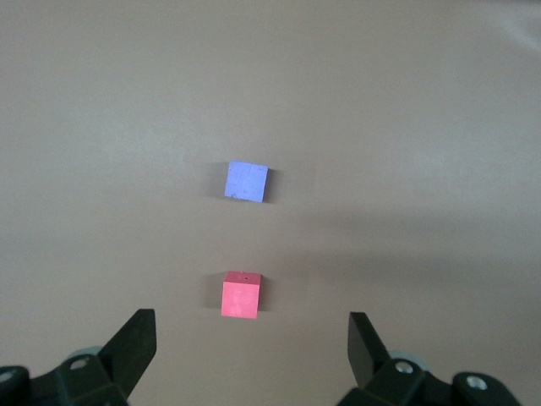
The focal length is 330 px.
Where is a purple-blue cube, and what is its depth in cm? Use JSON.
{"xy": [247, 178], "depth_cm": 52.3}
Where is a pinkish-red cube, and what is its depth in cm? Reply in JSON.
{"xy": [241, 285], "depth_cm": 53.8}
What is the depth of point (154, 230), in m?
0.587
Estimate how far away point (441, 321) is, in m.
0.610
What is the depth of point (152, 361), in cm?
61.0
